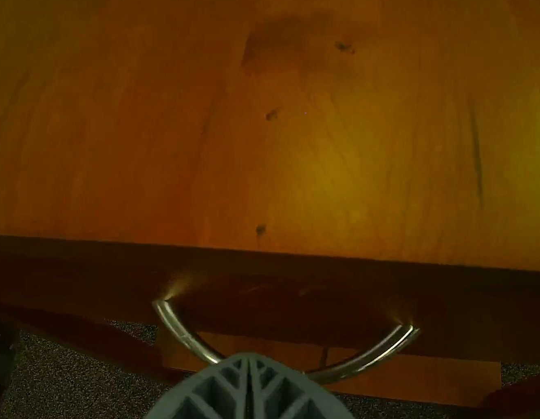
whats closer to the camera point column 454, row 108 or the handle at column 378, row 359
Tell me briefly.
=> Going with point column 454, row 108.
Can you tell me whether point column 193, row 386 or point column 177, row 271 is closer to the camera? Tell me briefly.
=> Point column 193, row 386, it seems.
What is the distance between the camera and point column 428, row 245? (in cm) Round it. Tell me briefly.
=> Depth: 10 centimetres.
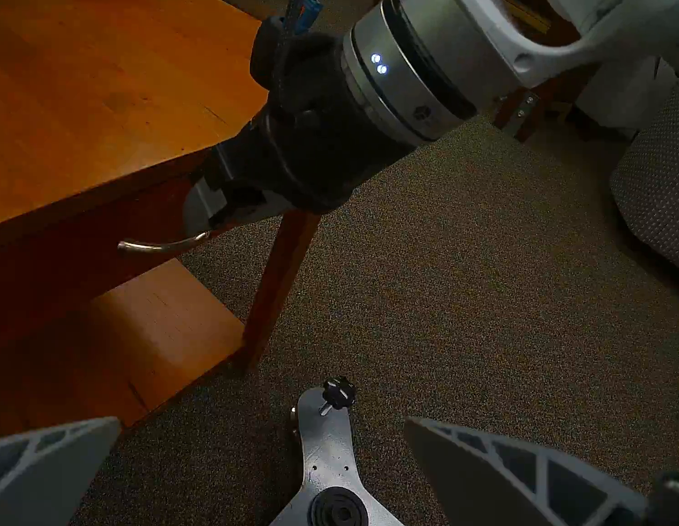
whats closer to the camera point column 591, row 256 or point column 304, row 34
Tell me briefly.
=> Going with point column 304, row 34.
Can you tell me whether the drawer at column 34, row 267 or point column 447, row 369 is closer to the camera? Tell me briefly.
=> The drawer at column 34, row 267, it seems.
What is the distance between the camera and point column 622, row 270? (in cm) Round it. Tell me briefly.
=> Depth: 176 centimetres.
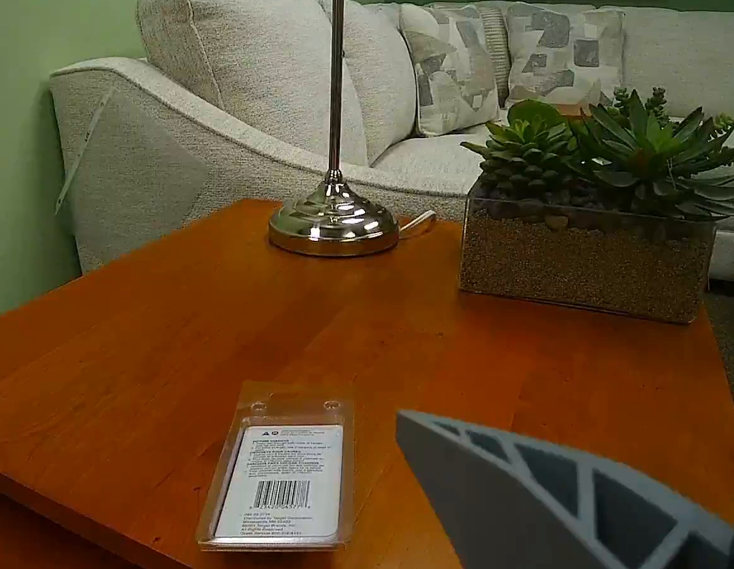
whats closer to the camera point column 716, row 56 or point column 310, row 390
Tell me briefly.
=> Going with point column 310, row 390.
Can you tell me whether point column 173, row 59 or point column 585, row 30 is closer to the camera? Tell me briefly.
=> Point column 173, row 59, it seems.
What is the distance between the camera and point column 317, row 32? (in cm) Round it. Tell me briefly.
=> Depth: 129 centimetres.
